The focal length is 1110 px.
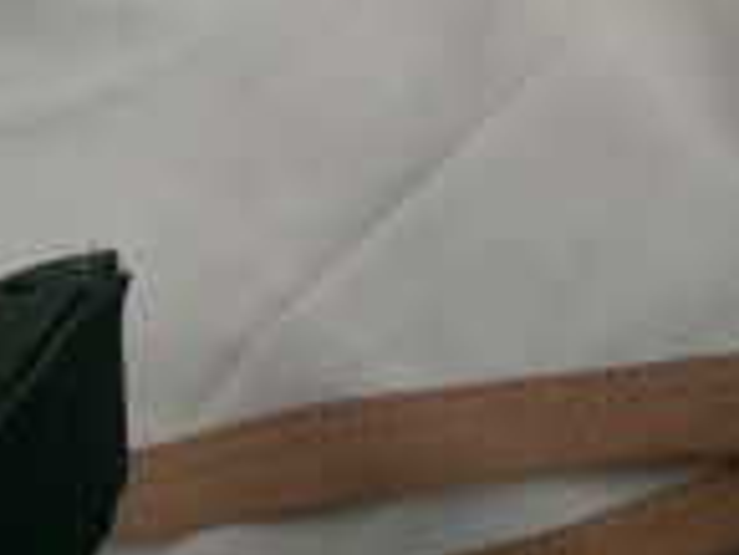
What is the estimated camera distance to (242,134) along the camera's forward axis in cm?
15.3

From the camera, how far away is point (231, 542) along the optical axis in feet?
0.41

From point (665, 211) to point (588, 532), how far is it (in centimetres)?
4.1

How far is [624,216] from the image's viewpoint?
13.6cm

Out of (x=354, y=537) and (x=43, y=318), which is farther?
(x=354, y=537)

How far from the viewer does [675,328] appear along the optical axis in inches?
5.01

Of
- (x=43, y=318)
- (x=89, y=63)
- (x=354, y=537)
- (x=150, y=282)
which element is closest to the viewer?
(x=43, y=318)

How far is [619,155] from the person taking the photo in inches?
5.56

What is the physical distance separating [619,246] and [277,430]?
0.152 ft

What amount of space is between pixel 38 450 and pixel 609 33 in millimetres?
104

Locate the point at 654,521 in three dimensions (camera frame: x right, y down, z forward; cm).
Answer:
(3.0, 2.6, 11.7)

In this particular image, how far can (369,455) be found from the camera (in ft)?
0.41

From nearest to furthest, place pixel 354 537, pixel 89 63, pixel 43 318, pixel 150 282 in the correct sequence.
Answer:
pixel 43 318, pixel 354 537, pixel 150 282, pixel 89 63

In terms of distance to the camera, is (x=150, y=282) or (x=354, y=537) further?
(x=150, y=282)

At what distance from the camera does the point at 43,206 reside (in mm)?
154

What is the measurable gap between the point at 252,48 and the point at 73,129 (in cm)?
2.8

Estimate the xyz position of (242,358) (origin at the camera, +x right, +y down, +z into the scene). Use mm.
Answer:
(-15, 10, 135)

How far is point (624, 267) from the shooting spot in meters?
0.13

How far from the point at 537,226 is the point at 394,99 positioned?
0.094 ft

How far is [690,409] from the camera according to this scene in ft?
0.40

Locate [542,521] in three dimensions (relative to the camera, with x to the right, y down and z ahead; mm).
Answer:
(19, 27, 122)
